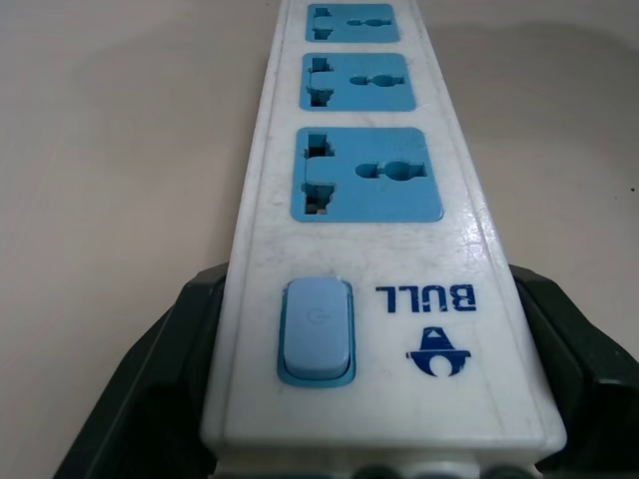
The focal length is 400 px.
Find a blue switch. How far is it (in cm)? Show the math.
Location: (316, 358)
Opposite edges: (316, 277), (316, 386)
Size in pixels = 386 - 277 = 109 px
Physical size ≈ 1.8 cm
Depth = focal length * physical size / size in pixels = 400 * 1.8 / 109 = 6.6 cm
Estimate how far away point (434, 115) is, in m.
0.100
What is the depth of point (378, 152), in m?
0.094
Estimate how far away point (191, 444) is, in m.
0.063
